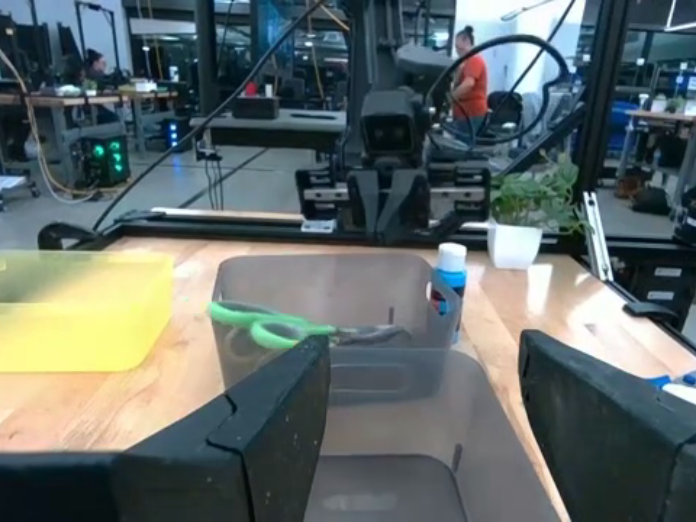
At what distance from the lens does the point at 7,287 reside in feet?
1.532

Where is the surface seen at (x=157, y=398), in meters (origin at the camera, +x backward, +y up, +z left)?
(-0.385, -0.110, 0.153)

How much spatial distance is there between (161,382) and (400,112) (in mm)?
306

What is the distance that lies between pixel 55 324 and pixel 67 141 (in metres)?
3.966

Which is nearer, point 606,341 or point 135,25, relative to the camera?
point 606,341

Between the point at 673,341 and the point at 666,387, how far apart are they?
0.108 meters

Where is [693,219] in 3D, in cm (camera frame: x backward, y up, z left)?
(-75.2, 7.0, -58.5)

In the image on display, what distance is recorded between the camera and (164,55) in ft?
13.375

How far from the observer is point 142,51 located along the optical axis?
4062 mm

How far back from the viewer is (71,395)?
38.7cm

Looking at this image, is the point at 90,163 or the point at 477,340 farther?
the point at 90,163

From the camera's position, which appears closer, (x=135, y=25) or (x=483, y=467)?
(x=483, y=467)

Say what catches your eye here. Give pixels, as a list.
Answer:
- yellow bin [41, 303]
- blue pot [451, 279]

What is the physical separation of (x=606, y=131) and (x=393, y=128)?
45.0 cm

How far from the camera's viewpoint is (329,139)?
1.186 meters

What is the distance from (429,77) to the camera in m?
0.442

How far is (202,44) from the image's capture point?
1212mm

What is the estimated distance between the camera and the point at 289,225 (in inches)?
31.42
